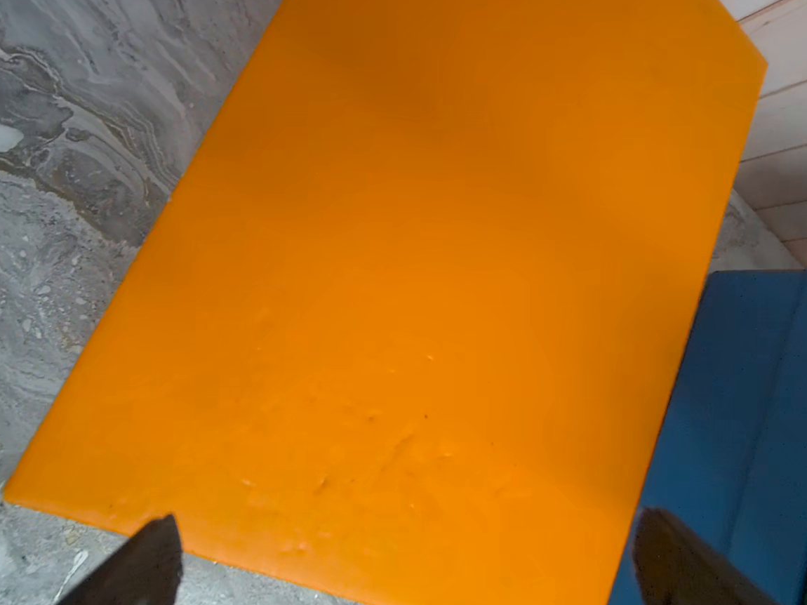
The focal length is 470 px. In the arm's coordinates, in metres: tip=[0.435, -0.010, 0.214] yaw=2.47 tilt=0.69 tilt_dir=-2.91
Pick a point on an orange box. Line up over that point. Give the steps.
Orange box: at (375, 369)
Where the gripper would land: (308, 433)
Gap right in the picture ~ 0.025 m
Gap up in the picture ~ 0.019 m
Picture right, in the arm's axes = (cos(yaw), sin(yaw)) = (cos(2.47), sin(2.47)) = (-0.783, 0.622)
Picture up, in the arm's axes = (-sin(yaw), cos(yaw)) = (-0.622, -0.783)
Move = gap right * picture right + gap up * picture up = 0.025 * (-0.783, 0.622) + 0.019 * (-0.622, -0.783) = (-0.031, 0.001) m
Target = tip + move = (0.435, -0.010) + (-0.031, 0.001) = (0.404, -0.009) m
Length of the move = sqrt((-0.031)**2 + 0.001**2) = 0.031 m
Lined up before moving (within 0.02 m)? 0.031 >= 0.02, so no
